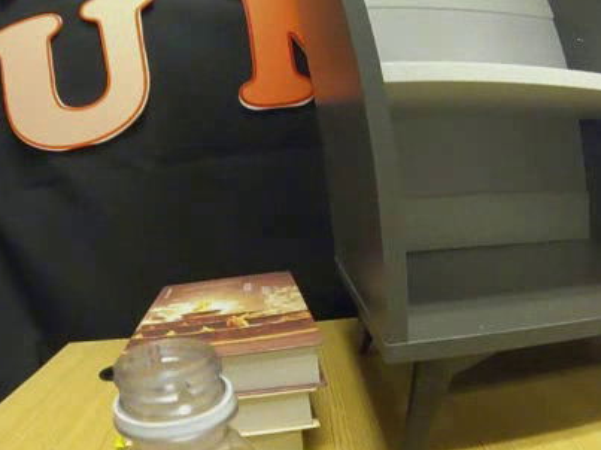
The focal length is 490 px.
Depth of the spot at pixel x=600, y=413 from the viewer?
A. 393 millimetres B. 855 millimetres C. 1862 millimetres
A
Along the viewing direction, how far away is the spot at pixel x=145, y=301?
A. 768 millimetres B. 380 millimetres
A
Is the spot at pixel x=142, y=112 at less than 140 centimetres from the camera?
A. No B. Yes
B
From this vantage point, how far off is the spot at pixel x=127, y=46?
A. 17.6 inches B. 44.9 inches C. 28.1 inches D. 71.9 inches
C
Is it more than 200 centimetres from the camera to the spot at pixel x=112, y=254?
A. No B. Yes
A
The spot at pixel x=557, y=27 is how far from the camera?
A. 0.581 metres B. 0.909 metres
A
